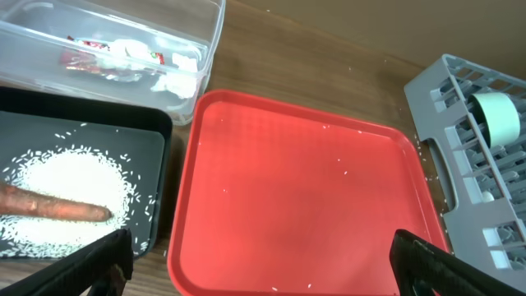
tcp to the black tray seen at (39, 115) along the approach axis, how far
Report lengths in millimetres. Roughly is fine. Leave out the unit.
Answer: 243
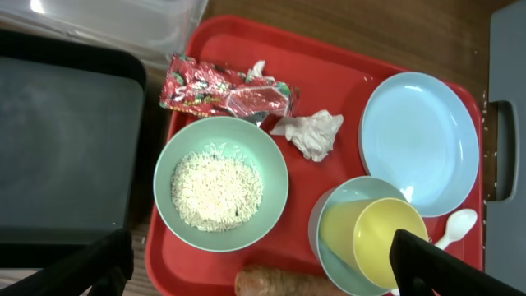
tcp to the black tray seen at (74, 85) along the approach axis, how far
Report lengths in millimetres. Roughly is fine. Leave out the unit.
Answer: 185
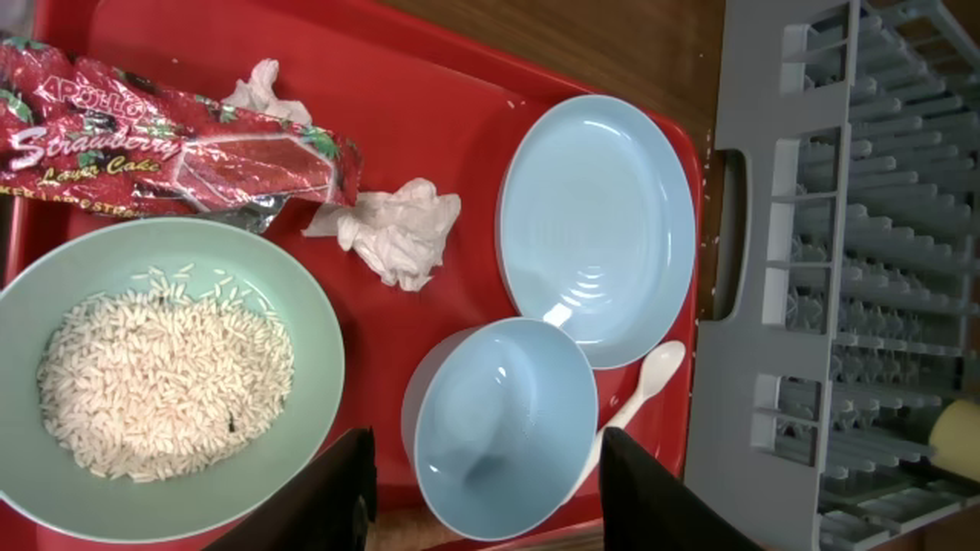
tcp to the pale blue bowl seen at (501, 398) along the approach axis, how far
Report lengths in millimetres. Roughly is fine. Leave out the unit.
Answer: 177
